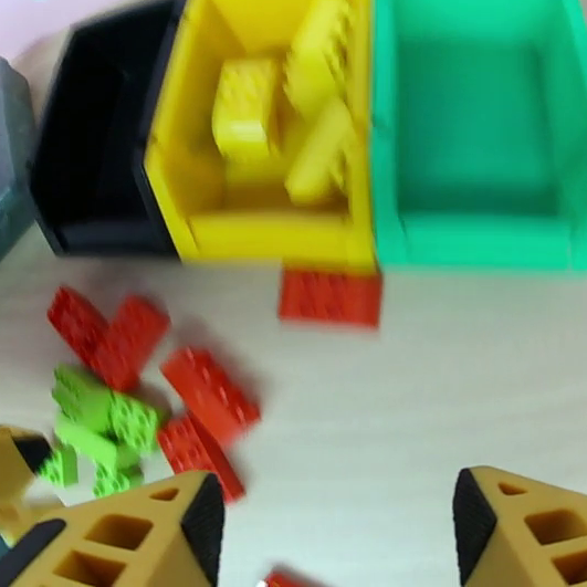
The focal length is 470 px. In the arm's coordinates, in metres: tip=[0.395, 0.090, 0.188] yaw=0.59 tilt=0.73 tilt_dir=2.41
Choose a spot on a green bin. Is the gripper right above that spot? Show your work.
Green bin: pixel (483, 243)
Where the gripper would land: (402, 412)
Offset right in the image ≈ 0.048 m
Offset up in the image ≈ 0.087 m
Image right, in the arm's axes = (cos(yaw), sin(yaw)) = (cos(0.59), sin(0.59)) = (0.831, 0.556)
Image up, in the arm's axes = (-sin(yaw), cos(yaw)) = (-0.556, 0.831)
Move = offset right × image right + offset up × image up = 0.048 × (0.831, 0.556) + 0.087 × (-0.556, 0.831) = (-0.008, 0.099) m
Target = tip + move = (0.395, 0.090) + (-0.008, 0.099) = (0.387, 0.189) m
Length of the move = √((-0.008)² + 0.099²) = 0.099 m
Lined up (within 0.02 m)? 0.099 ≥ 0.02, so no
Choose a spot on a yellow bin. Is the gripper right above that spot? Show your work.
Yellow bin: pixel (262, 238)
Where the gripper would land: (402, 412)
Offset right in the image ≈ -0.072 m
Offset up in the image ≈ 0.097 m
Image right, in the arm's axes = (cos(yaw), sin(yaw)) = (cos(0.59), sin(0.59)) = (0.831, 0.556)
Image up, in the arm's axes = (-sin(yaw), cos(yaw)) = (-0.556, 0.831)
Move = offset right × image right + offset up × image up = -0.072 × (0.831, 0.556) + 0.097 × (-0.556, 0.831) = (-0.114, 0.041) m
Target = tip + move = (0.395, 0.090) + (-0.114, 0.041) = (0.281, 0.131) m
Length of the move = √((-0.114)² + 0.041²) = 0.121 m
Lined up (within 0.02 m)? 0.121 ≥ 0.02, so no
